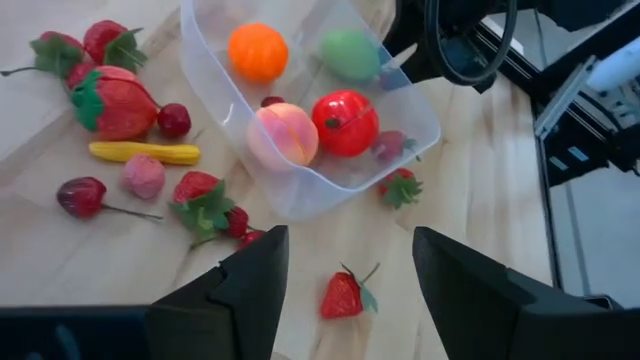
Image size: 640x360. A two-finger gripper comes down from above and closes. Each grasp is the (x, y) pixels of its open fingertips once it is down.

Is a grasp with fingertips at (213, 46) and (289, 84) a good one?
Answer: Yes

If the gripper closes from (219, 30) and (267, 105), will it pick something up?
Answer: Yes

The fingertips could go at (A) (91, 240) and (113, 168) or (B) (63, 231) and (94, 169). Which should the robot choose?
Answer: B

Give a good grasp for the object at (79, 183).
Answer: [[75, 230], [89, 172]]

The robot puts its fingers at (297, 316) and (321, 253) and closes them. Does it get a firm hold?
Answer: No

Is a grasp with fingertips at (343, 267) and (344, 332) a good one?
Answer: Yes

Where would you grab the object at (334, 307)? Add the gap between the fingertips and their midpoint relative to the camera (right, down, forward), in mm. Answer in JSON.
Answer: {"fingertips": [[332, 261], [352, 334]], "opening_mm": 53, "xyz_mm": [14, 84, 240]}

